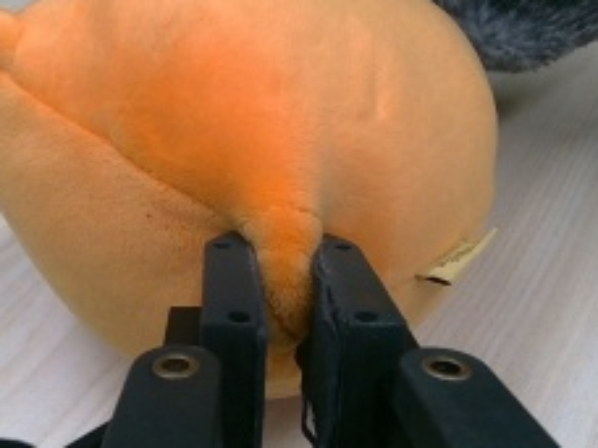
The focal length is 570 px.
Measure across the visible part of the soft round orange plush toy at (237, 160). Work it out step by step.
Real span ≈ 12.5 cm
Opposite edges: (20, 237), (485, 73)
Span in the image = sqrt((485 - 20)^2 + (237 - 73)^2) = 493 px
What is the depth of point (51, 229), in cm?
14.1
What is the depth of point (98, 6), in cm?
12.9
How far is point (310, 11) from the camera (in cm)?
12.5
